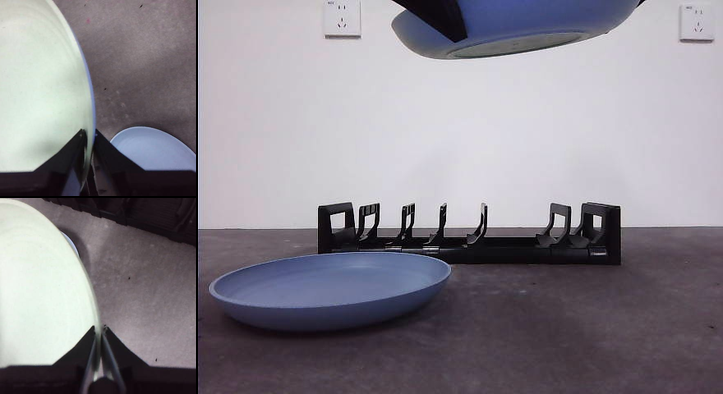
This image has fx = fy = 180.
* **closest between point x=142, y=162 and the plate @ x=20, y=89:** The plate @ x=20, y=89.
* **point x=106, y=92 depth beyond point x=26, y=69:** 22 centimetres.
* **point x=104, y=30 depth value:** 38 centimetres.
* **point x=146, y=63 camera range:** 32 centimetres.
